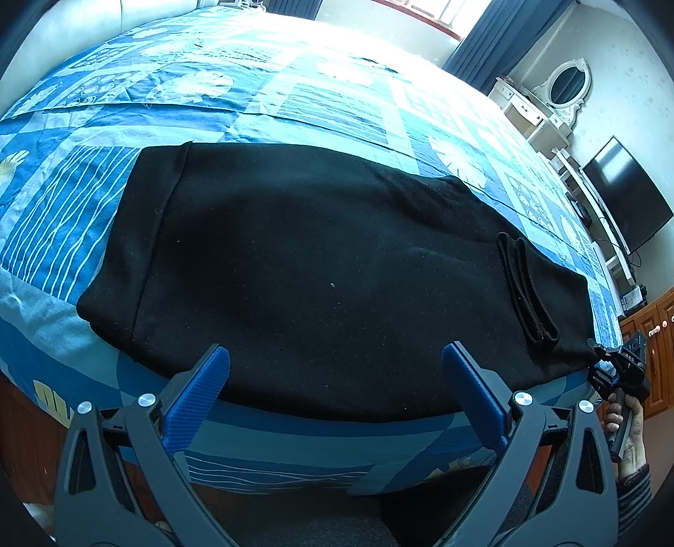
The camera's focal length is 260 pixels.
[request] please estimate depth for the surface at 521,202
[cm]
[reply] Estimated at 39.5cm.
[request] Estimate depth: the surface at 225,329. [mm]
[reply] 118mm from the camera.
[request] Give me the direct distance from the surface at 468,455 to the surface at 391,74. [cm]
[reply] It comes to 80.6cm.
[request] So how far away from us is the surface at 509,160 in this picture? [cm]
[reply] The depth is 51.5cm.
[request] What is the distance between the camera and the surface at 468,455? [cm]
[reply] Its depth is about 19.4cm.
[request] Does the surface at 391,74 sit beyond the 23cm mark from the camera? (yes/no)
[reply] yes
